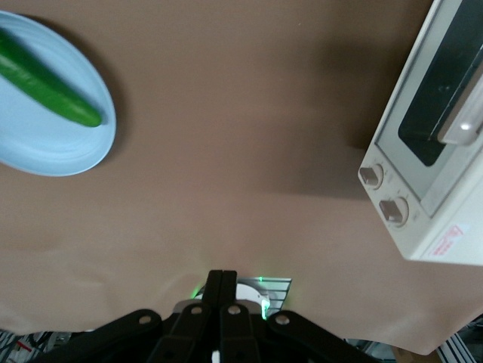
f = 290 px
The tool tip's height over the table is 31.7 centimeters.
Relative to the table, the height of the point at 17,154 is 1.6 centimeters.
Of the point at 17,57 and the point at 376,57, the point at 376,57 is lower.
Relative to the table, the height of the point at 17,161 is 2.1 centimeters.
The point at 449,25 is 6.0 centimeters above the table.
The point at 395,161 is 10.2 centimeters above the table.
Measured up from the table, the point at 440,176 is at 18.1 centimeters.
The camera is 41.1 centimeters above the table.
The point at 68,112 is 3.6 centimeters above the table.
